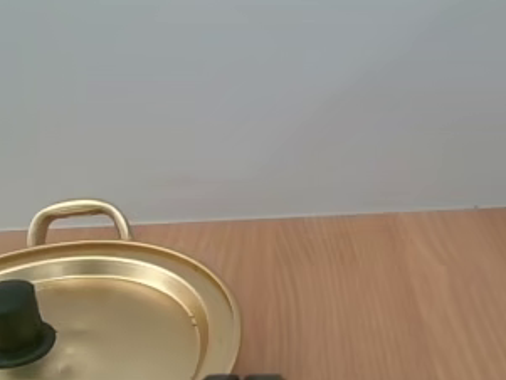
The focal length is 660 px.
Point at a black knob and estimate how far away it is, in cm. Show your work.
Pixel: (12, 325)
Endpoints: (2, 280), (22, 364)
Span in the image = √((22 − 2)² + (364 − 280)²) = 86 px
Physical span ≈ 3.2 cm
Distance from the camera = focal length × physical span ÷ span in the image = 660 × 3.2 ÷ 86 = 24.6 cm
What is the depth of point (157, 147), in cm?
47.3
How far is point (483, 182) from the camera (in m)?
0.492
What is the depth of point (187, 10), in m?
0.424
